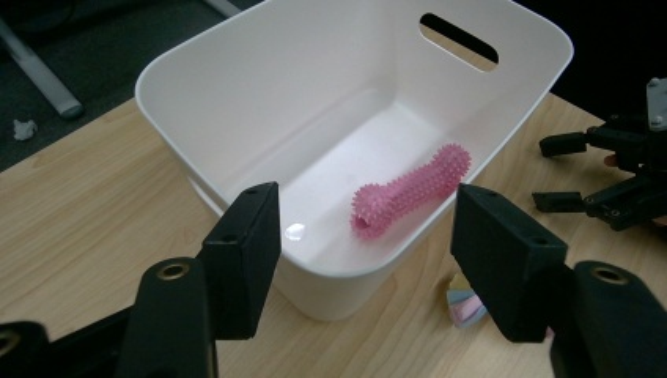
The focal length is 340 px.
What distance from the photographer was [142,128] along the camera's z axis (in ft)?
1.172

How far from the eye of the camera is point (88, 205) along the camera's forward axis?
1.011 ft

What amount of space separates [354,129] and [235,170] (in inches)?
5.27

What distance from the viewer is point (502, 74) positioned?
0.294 metres

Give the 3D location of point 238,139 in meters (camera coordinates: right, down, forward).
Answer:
(-0.083, -0.044, 0.298)

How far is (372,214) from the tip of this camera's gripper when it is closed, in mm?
154

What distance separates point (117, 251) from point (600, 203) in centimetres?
41.6

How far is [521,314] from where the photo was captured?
7.2cm

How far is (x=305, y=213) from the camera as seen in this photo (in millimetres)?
316

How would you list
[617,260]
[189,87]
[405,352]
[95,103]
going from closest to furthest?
[189,87], [405,352], [617,260], [95,103]

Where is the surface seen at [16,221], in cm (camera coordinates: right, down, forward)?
(-27.7, 2.8, 29.6)

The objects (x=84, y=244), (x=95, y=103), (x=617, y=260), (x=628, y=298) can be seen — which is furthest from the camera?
(x=95, y=103)

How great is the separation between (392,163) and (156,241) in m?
0.233

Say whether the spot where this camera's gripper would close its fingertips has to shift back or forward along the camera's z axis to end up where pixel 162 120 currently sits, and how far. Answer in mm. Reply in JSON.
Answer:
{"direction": "forward", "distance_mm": 105}

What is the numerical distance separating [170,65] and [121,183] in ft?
0.554

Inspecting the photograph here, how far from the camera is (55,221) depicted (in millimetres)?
298

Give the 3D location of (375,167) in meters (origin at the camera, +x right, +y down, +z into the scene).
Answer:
(0.042, -0.022, 0.347)

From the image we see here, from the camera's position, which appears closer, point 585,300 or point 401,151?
point 585,300

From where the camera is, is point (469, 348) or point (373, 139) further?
point (373, 139)

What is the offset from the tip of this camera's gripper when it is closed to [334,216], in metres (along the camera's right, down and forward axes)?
(-0.009, 0.018, 0.203)

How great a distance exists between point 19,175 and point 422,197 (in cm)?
37.1

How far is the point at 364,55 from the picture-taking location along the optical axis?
358mm

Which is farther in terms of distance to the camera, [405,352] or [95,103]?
[95,103]

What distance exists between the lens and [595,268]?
0.217 feet

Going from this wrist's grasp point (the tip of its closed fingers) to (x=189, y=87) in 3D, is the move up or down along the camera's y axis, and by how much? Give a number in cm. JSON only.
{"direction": "up", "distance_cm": 7.6}

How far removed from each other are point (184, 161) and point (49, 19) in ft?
5.951

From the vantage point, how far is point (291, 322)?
27.1 cm
